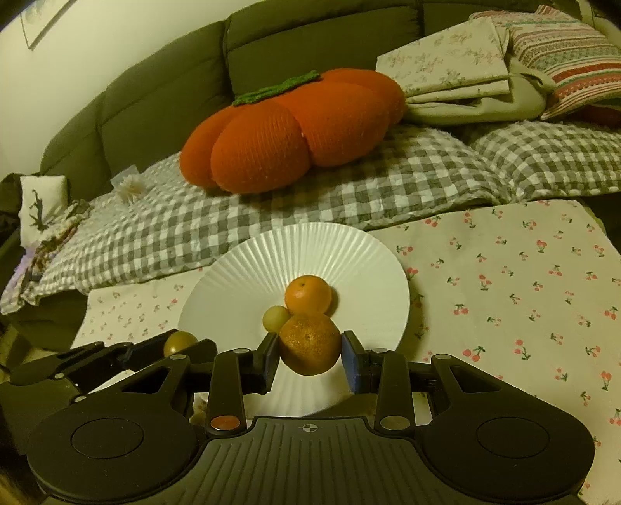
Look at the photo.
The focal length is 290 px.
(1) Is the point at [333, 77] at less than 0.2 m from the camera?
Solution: no
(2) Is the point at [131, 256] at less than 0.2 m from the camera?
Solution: no
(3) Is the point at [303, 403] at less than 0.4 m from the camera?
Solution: yes
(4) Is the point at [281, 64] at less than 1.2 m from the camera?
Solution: yes
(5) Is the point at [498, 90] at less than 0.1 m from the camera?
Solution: no
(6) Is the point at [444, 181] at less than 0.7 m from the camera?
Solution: yes
